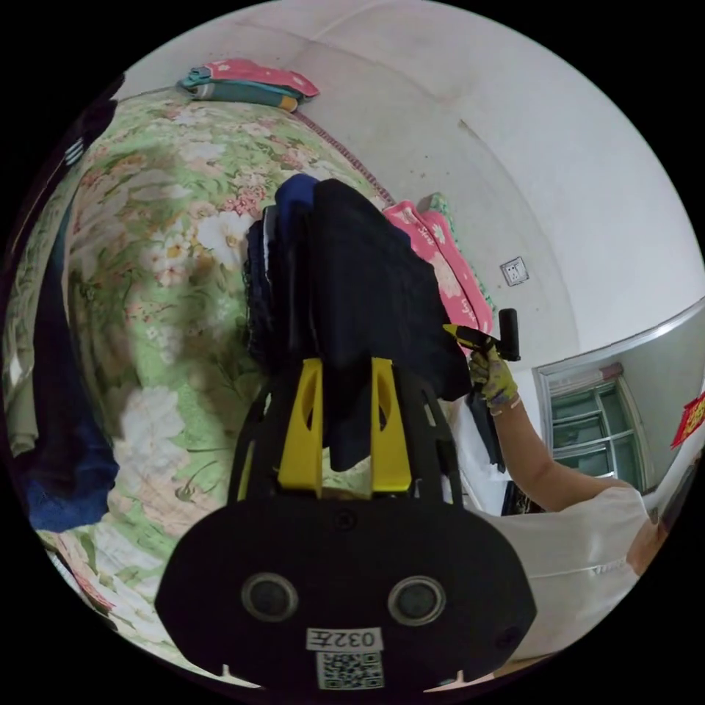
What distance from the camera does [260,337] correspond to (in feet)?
0.72

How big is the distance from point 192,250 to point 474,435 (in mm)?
932

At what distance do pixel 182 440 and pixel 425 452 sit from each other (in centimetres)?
22.1

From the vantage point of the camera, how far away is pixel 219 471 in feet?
0.55

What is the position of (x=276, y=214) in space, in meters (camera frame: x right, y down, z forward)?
(-0.087, -0.160, 0.185)

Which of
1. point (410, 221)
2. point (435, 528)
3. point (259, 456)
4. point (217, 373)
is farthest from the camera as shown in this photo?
point (410, 221)

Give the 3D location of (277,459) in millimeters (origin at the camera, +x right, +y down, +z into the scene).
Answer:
(-28, 36, 66)

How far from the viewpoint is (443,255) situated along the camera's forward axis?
0.61 metres

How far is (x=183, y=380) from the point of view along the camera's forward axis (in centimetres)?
16.9

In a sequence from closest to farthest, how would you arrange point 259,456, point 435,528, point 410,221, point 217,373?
point 435,528 < point 259,456 < point 217,373 < point 410,221

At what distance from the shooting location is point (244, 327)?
22.9cm

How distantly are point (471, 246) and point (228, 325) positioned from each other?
33.00 inches

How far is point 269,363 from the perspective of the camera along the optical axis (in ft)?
0.77

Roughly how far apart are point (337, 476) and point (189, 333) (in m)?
0.26

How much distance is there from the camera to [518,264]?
23.08 inches

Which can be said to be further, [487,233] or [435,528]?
[487,233]

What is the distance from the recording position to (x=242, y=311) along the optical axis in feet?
0.76

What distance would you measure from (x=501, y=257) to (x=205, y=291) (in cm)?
89.6

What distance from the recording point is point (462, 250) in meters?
0.68

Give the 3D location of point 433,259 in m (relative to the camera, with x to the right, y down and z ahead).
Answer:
(0.257, -0.327, 0.601)

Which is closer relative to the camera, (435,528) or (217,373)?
(435,528)

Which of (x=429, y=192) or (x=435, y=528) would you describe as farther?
(x=429, y=192)

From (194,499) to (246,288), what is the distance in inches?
10.17
